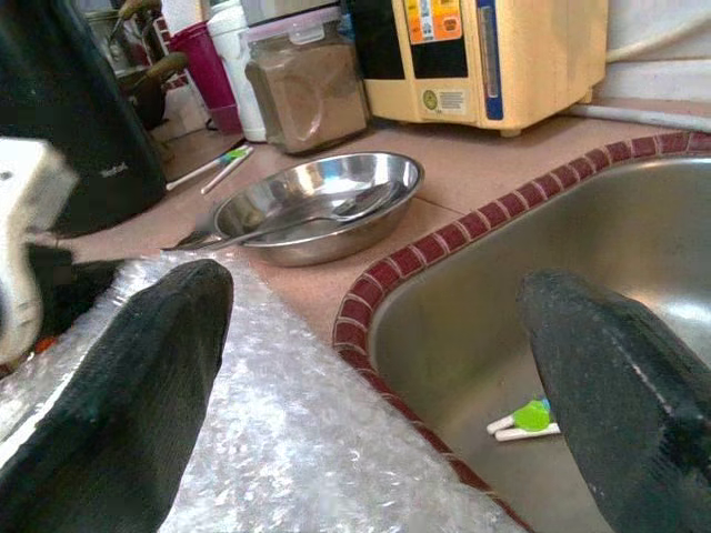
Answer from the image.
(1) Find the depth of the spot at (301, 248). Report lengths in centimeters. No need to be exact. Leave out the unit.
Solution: 27
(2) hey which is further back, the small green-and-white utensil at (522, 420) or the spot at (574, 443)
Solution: small green-and-white utensil at (522, 420)
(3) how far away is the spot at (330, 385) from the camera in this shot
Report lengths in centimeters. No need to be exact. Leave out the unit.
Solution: 14
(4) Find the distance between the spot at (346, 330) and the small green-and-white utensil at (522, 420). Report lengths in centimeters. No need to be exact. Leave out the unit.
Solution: 19
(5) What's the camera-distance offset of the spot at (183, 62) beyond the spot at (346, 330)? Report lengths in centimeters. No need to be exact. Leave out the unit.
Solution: 36
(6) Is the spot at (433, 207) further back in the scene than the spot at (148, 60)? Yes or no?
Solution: No
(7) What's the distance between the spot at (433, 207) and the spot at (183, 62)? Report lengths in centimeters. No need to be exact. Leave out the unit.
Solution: 45
